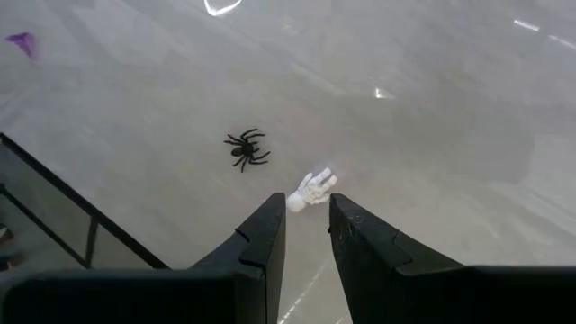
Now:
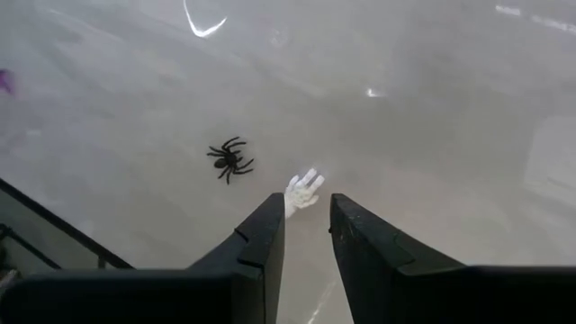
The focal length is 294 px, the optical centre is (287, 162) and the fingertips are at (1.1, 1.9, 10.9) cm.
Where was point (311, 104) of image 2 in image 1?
[325, 101]
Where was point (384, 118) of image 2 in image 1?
[395, 122]
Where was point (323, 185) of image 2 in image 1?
[336, 184]
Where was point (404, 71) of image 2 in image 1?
[416, 77]
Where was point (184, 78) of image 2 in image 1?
[197, 58]
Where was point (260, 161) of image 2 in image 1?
[276, 154]
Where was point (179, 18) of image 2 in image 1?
out of view
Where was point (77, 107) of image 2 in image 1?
[95, 77]
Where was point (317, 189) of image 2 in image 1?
[330, 188]
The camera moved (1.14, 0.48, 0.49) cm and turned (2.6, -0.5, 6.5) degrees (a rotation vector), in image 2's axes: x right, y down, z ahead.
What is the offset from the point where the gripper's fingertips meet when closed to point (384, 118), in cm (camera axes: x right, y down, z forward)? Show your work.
Match in image 1: (395, 122)
Lens distortion: small
Corrected for the turn = (395, 122) rotated by (-2.6, 0.5, -6.5) degrees = (393, 123)
Shift in x = 393 - 384 = 9 px, too small to triangulate
Depth ≈ 14.6 cm
Right of the camera = (x - centre x) × depth / focal length = (384 - 287) × 14.6 / 294 = 4.8 cm
Down from the camera = (y - centre y) × depth / focal length = (118 - 162) × 14.6 / 294 = -2.2 cm
From the fingertips = (right, down, depth) - fingertips = (4.8, -2.2, 14.6) - (1.1, 1.9, 10.9) = (3.7, -4.1, 3.7) cm
Between the fingers? no
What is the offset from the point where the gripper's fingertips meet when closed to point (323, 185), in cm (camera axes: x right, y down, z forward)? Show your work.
Match in image 1: (336, 184)
Lens distortion: small
Corrected for the turn = (336, 184) rotated by (-2.6, 0.5, -6.5) degrees = (342, 192)
Shift in x = 342 - 323 = 19 px
Pixels from centre = 342 - 287 = 55 px
Depth = (focal length × move right - pixels from centre × move ahead) / shift = (294 × 1.14 - 55 × 0.49) / 19 = (335.16 - 26.95) / 19 = 308.21 / 19 = 16.2 cm
Right of the camera = (x - centre x) × depth / focal length = (323 - 287) × 16.2 / 294 = 2.0 cm
Down from the camera = (y - centre y) × depth / focal length = (185 - 162) × 16.2 / 294 = 1.3 cm
From the fingertips = (right, down, depth) - fingertips = (2.0, 1.3, 16.2) - (1.1, 1.9, 10.9) = (0.9, -0.6, 5.3) cm
Between the fingers? no
